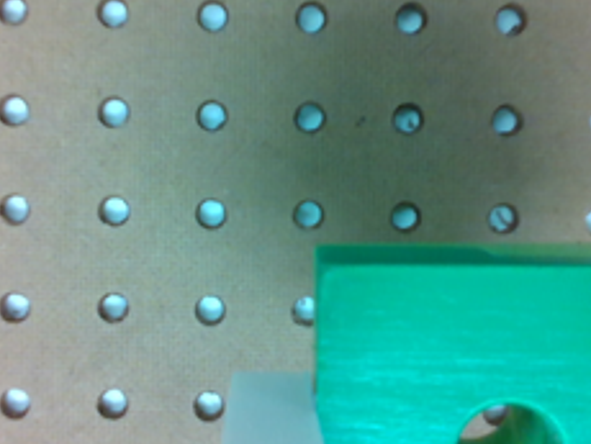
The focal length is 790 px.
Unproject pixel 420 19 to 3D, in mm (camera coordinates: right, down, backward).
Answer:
(32, -52, -200)

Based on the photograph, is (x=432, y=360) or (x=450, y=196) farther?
(x=450, y=196)

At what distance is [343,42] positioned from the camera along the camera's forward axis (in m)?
0.20

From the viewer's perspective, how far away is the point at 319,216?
204 millimetres

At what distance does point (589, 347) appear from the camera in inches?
4.67

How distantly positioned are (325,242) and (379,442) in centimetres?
8.8

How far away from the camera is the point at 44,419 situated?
0.688 ft

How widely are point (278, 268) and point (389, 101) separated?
0.05 meters

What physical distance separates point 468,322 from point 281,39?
0.345 ft

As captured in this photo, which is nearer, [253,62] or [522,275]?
[522,275]

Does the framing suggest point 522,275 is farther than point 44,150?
No

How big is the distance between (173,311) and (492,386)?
0.11 m

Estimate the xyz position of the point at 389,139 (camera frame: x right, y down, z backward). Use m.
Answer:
(0.024, -0.021, -0.201)

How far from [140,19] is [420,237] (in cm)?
9.1

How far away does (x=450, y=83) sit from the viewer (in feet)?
0.66

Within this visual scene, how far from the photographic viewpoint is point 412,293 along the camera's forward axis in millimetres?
118

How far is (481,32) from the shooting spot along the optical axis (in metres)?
0.20

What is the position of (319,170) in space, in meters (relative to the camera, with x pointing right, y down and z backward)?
(0.006, -0.013, -0.202)

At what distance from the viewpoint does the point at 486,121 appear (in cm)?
20.1

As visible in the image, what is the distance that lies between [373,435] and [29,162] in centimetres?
12.3

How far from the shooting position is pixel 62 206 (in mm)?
203
